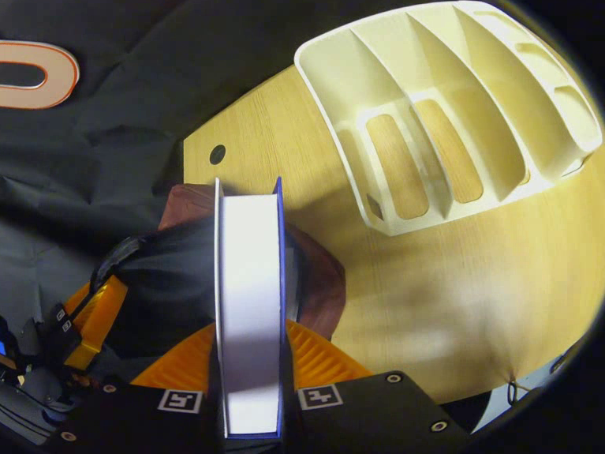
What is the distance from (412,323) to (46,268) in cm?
90.6

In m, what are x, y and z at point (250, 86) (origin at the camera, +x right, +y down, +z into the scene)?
(-0.103, -0.375, 0.507)

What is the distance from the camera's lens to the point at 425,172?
0.326m

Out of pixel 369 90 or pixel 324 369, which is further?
pixel 369 90

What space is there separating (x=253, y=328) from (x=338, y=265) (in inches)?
10.31

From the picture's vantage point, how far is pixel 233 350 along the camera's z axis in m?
0.116

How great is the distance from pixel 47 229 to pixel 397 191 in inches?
32.97

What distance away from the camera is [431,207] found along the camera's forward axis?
0.319 metres

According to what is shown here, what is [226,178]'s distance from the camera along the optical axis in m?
0.544

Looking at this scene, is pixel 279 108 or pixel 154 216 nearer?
pixel 279 108

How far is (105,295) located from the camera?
0.169m

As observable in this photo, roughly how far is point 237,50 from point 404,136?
0.344 metres

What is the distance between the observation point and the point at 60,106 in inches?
11.79

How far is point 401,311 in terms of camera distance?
0.323 m

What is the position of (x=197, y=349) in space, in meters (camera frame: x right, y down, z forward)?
(-0.047, 0.069, 0.104)

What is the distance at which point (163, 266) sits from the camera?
22.5 centimetres

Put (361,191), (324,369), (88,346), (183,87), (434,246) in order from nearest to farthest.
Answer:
(324,369) → (88,346) → (361,191) → (434,246) → (183,87)
